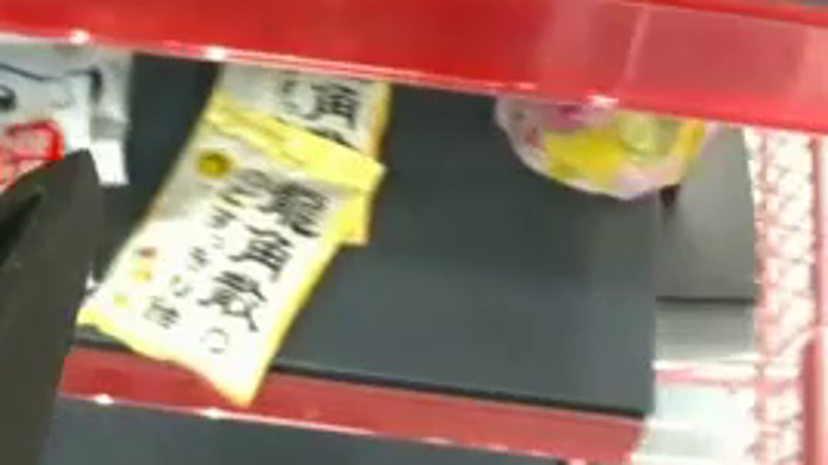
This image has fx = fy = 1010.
* **the yellow packet at (220, 263) width estimate:** 12 cm
* **camera range to the yellow packet at (220, 263):** 66 cm
* **the yellow packet at (220, 263) span:** 18 cm
